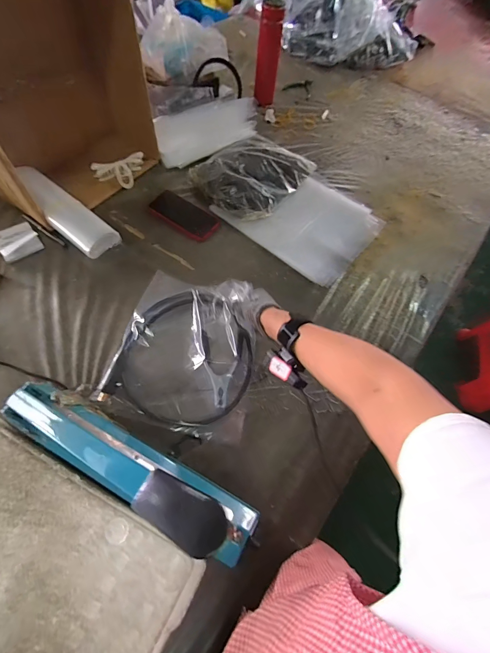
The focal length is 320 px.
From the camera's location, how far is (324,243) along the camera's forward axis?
0.756 m

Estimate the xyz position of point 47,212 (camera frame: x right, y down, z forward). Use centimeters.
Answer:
(-41.2, -23.9, 67.8)

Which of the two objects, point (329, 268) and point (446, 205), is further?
point (446, 205)

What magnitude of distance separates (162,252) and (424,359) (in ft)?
4.131

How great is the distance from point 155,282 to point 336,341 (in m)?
0.415

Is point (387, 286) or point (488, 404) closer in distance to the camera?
point (387, 286)

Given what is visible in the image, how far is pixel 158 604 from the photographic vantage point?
0.386 meters

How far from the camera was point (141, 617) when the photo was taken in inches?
14.92

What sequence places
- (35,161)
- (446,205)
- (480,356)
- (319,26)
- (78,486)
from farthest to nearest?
(480,356) > (319,26) > (446,205) > (35,161) > (78,486)

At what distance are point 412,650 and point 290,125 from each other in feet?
3.797

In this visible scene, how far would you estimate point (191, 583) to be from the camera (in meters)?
0.399

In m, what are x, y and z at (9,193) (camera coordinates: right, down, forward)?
(-0.477, -0.269, 0.655)

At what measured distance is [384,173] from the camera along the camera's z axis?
906mm

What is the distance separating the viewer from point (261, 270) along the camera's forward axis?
0.709 metres

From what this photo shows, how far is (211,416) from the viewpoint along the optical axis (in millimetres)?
544

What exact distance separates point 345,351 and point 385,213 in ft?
2.122

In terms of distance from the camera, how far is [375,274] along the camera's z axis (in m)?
0.745

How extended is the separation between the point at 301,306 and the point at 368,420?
14.64 inches

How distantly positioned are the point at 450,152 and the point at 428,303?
0.629 meters

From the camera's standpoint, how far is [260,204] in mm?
755

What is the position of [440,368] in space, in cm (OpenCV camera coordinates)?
(85.3, 18.4, 141.5)

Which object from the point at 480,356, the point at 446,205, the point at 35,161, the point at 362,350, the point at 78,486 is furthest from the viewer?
the point at 480,356

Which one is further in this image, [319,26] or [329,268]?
[319,26]
